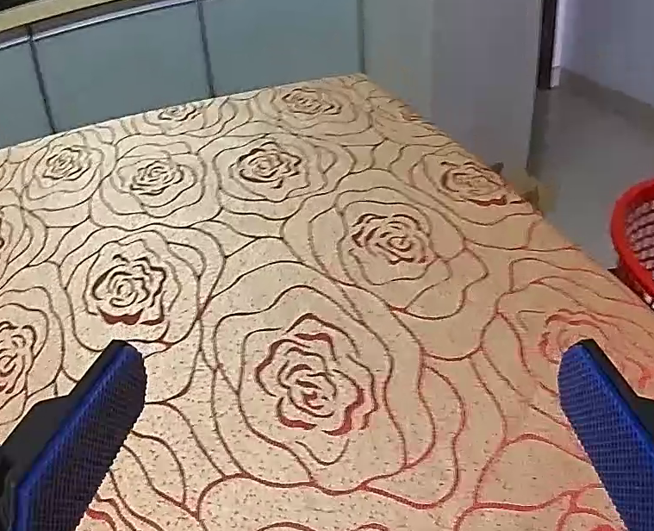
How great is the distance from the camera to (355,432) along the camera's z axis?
9.25 inches

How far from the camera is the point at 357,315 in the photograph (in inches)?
11.63

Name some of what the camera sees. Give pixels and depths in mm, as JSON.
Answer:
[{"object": "worktop", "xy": [195, 234], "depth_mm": 366}]

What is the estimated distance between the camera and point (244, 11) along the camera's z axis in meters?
1.033

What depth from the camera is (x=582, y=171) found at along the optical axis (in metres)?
1.685

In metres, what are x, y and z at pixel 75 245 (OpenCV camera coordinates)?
(-0.187, -0.011, 0.365)

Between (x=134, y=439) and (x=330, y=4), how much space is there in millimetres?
1106

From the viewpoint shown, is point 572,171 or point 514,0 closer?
point 514,0

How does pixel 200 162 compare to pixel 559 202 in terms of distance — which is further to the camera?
pixel 559 202

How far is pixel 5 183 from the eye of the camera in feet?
1.491

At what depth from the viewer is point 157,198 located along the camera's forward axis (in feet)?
1.333

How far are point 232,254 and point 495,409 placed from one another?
19.4cm

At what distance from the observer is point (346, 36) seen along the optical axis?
117.0cm

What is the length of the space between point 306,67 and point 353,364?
1.036 metres

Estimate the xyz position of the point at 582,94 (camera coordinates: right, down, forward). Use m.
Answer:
(1.216, -0.788, 2.214)

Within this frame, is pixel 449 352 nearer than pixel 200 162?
Yes

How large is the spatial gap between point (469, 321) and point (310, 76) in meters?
1.023

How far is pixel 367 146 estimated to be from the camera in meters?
0.452
